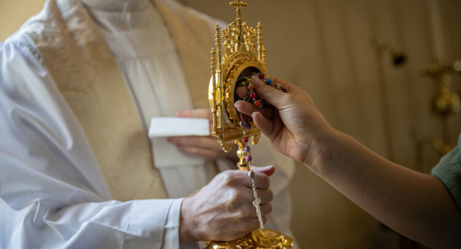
the rosary at (x=247, y=125) / the surface at (x=85, y=50) distance (inches):
12.5
spatial distance the surface at (x=315, y=128) to the surface at (x=5, y=198) (inches):
15.8
more remote of the rosary at (x=247, y=125) and the surface at (x=85, y=50):
surface at (x=85, y=50)
camera range to the surface at (x=315, y=128) (inches):
24.7
